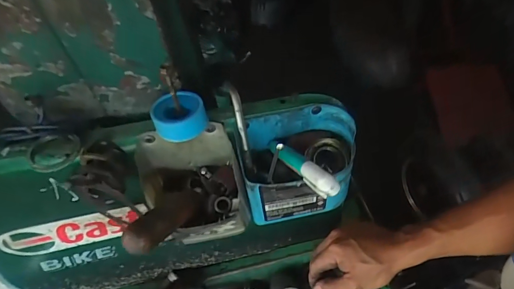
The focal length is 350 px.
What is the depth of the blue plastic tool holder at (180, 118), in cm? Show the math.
Edges: (150, 115), (207, 116)
True size across the line of sight ≈ 5.0 cm
Size in pixels = √((207 − 150)² + (116 − 115)²) = 57 px
Distance from the camera = focal length × true size ÷ size in pixels = 350 × 5.0 ÷ 57 = 30.7 cm
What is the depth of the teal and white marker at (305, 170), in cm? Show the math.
Edges: (271, 142), (337, 194)
True size across the line of sight ≈ 7.6 cm
Size in pixels = √((337 − 271)² + (194 − 142)²) = 84 px
Distance from the camera = focal length × true size ÷ size in pixels = 350 × 7.6 ÷ 84 = 31.7 cm
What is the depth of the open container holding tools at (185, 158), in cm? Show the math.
Edges: (209, 121), (232, 235)
True size across the line of sight ≈ 11.1 cm
Size in pixels = √((232 − 209)² + (235 − 121)²) = 116 px
Distance from the camera = focal length × true size ÷ size in pixels = 350 × 11.1 ÷ 116 = 33.5 cm
